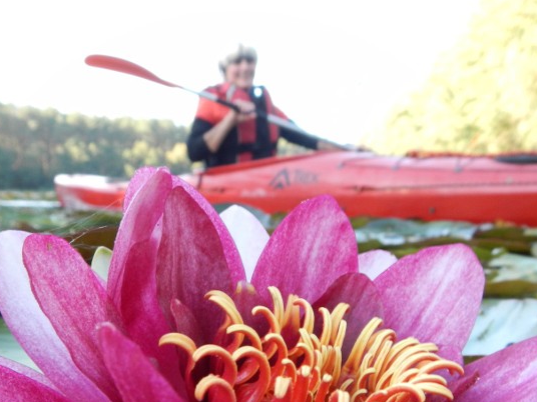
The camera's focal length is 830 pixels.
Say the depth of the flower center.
Roughly 12.3 centimetres.
